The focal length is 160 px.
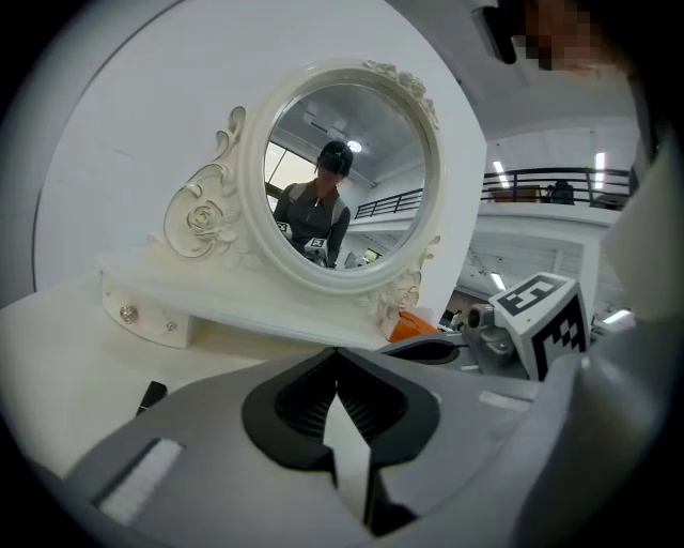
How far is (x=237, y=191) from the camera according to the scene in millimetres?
245

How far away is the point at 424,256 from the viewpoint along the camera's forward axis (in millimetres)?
444

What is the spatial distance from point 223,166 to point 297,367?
33.8 centimetres

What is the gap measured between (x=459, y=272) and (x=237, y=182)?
0.849 meters

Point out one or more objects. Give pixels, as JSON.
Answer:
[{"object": "lipstick", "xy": [151, 398]}, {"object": "ornate white mirror", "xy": [347, 172]}]

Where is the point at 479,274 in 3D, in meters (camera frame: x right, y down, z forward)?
(3.629, 0.052, 3.310)

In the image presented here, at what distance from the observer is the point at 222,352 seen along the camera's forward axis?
21.9 centimetres

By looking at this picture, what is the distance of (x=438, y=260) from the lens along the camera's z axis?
507 millimetres

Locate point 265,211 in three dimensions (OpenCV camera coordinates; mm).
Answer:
(-128, -111, 268)

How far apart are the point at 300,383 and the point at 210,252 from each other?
30.2cm

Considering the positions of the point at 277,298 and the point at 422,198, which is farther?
the point at 422,198

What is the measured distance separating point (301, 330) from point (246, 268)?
0.163 m

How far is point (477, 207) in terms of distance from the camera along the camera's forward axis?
0.621m

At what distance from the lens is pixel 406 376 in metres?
0.067

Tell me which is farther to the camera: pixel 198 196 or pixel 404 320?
pixel 404 320

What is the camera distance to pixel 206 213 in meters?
0.226

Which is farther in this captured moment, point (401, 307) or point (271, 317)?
point (401, 307)

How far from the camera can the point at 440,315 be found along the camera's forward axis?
0.635 m
